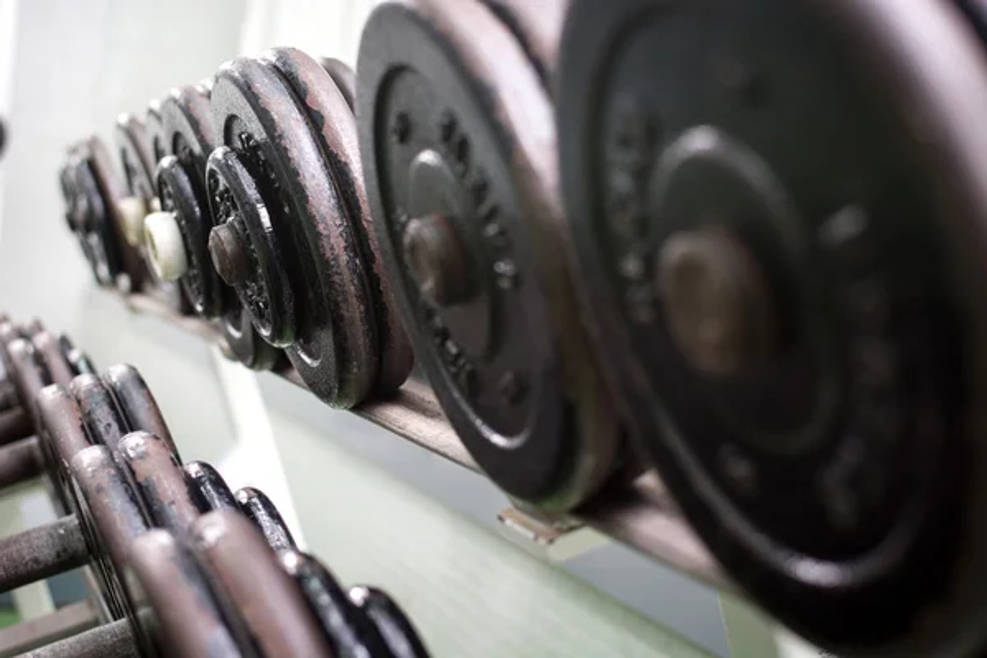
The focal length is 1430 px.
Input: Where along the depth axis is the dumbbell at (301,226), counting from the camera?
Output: 34.1 inches.
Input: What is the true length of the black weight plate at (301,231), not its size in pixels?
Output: 8.6 inches.
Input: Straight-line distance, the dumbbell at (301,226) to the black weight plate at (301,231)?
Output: 0.2 inches.
